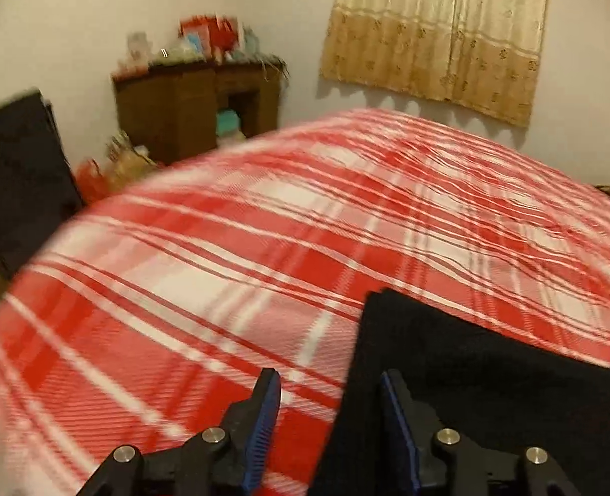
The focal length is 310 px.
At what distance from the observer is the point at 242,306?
174 mm

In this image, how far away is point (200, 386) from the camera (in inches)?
5.19

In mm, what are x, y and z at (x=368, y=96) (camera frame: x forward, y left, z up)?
(2071, -442, 1145)

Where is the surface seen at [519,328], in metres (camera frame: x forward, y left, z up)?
(0.199, -0.173, -0.059)

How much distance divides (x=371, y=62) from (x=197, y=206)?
213.1cm

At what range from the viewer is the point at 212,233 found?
0.772 ft

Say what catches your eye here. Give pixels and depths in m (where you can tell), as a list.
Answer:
- black bag (14, 177)
- brown dresser (195, 101): 1.469 m
- beige curtain (440, 26)
- black pants (500, 417): 0.118 m

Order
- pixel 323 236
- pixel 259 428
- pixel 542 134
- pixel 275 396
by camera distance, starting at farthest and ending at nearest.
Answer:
pixel 542 134, pixel 323 236, pixel 275 396, pixel 259 428

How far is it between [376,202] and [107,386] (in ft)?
1.00

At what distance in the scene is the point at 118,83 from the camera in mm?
1393

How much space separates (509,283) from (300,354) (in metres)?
0.22

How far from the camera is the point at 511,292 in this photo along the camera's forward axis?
0.788ft

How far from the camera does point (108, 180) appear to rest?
1.43 meters

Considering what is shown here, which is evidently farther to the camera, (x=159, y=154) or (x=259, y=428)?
(x=159, y=154)

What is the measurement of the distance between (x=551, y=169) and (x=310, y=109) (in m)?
1.79

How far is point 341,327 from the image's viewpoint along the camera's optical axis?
0.570ft

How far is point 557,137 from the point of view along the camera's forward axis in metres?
1.56

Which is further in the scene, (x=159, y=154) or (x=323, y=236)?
(x=159, y=154)
